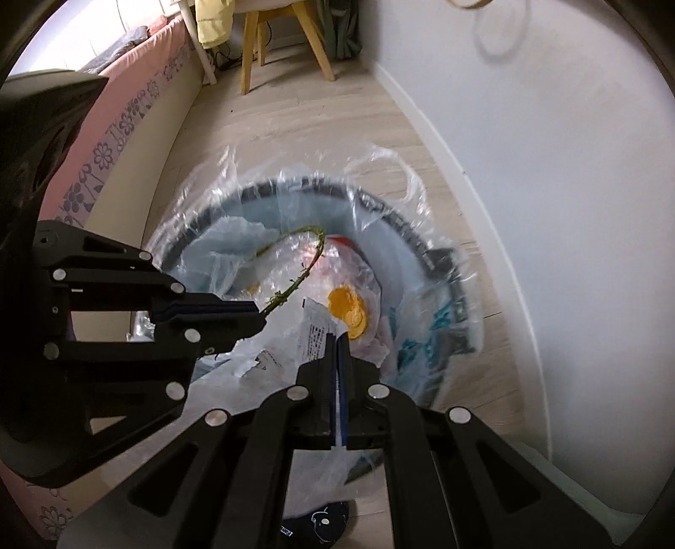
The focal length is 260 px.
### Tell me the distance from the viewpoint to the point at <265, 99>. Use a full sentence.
The distance from the camera to the point at <265, 99> is 0.760 metres.

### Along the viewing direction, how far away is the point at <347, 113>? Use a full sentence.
The estimated depth of the point at <347, 113> from the camera is 0.683 metres.

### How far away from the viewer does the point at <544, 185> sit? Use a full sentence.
The distance from the camera to the point at <544, 185> is 0.272 metres.

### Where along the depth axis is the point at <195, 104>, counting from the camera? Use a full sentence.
The point at <195, 104> sits 0.834 metres from the camera.

